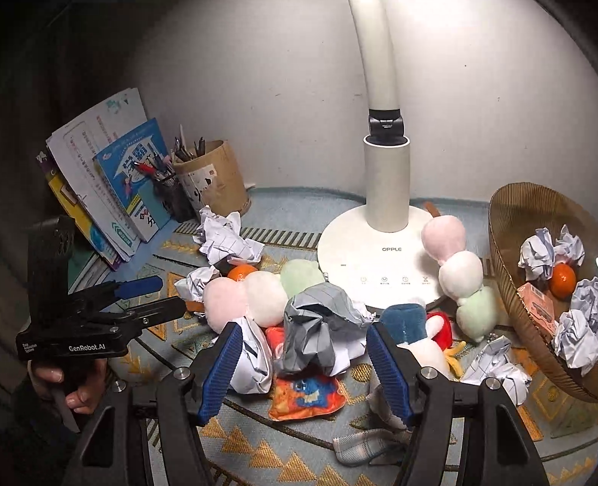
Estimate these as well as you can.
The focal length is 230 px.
Estimate how far from the lens the orange at x=242, y=272 is. Tell me briefly.
Close to 22.1 centimeters.
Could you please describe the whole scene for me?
A table with a patterned blue and tan covering holds a cluttered pile of crumpled paper, soft toys and other small items around a white stand with a round base. Books and a pen holder stand on the left, and a brown basket with more items sits on the right. Black gripper jaws with blue pads reach in from the bottom, and a hand holds another gripper at the left.
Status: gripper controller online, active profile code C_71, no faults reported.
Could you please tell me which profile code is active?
The code is C_71.
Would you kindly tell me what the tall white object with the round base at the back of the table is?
It appears to be a desk lamp.
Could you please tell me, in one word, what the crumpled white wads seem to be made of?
Paper
